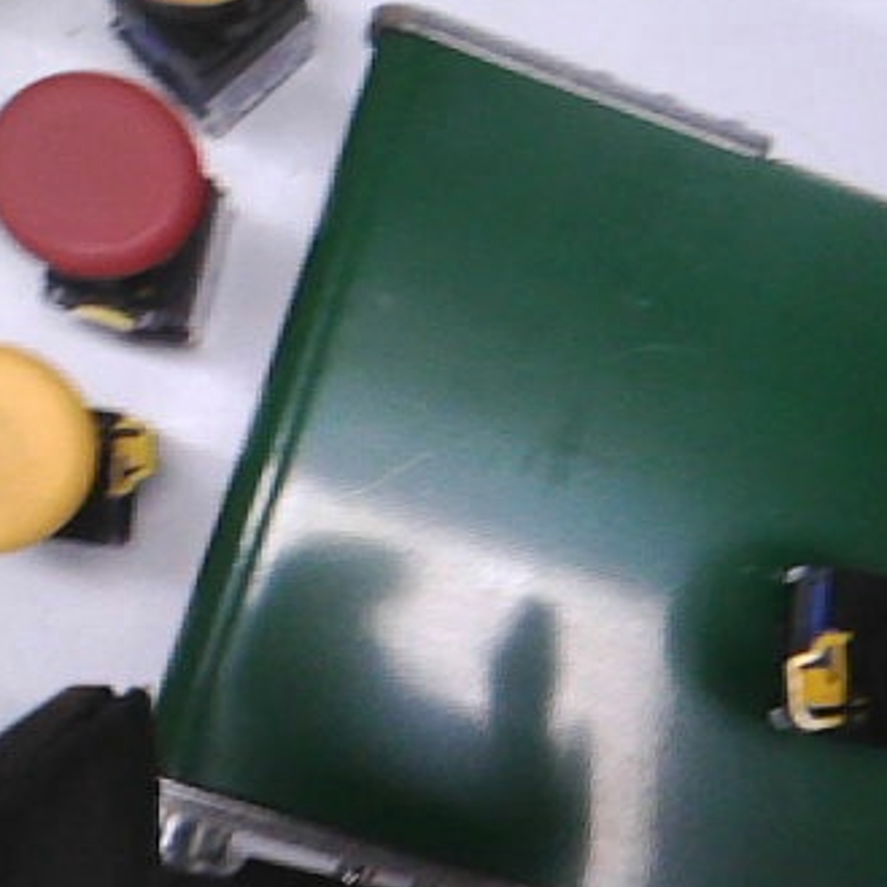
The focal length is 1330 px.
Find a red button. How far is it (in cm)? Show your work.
Location: (98, 181)
Edge pixels: (16, 96), (173, 252)
Span in pixels = √((173 − 16)² + (252 − 96)²) = 221 px
Physical span ≈ 3.8 cm
Depth = focal length × physical span / span in pixels = 1330 × 3.8 / 221 = 22.9 cm
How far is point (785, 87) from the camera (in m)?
0.343
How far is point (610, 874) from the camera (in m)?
0.248
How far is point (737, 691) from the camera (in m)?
0.255
